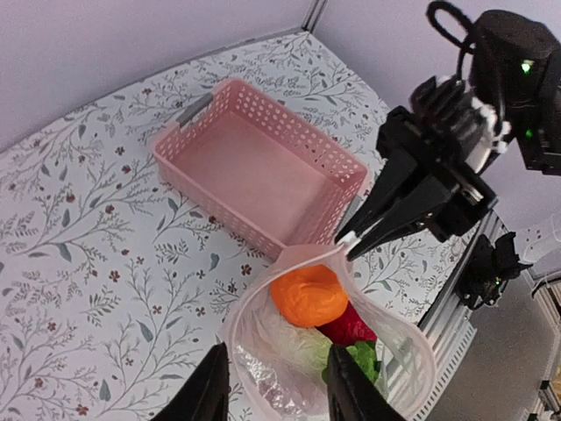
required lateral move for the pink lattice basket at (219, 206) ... left
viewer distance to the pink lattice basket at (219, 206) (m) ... 0.395
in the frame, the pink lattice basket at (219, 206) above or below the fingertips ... above
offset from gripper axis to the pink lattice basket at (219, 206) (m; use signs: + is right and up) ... (-0.079, -0.083)
